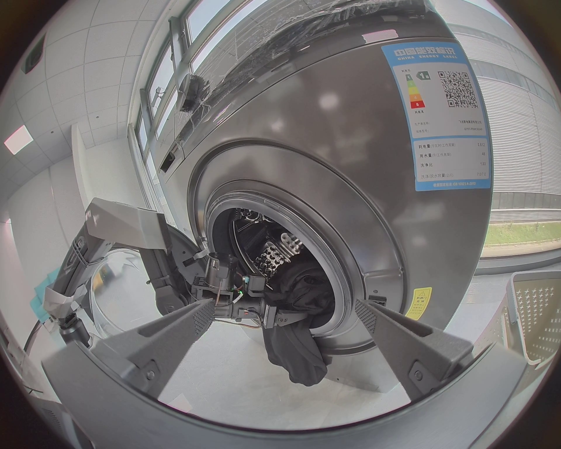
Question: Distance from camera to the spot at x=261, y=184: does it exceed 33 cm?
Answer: no

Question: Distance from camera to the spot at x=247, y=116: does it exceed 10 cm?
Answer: yes

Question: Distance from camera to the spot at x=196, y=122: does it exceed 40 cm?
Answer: no

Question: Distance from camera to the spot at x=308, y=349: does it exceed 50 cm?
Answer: no

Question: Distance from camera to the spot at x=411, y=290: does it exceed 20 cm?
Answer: no

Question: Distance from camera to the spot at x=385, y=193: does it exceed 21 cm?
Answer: no

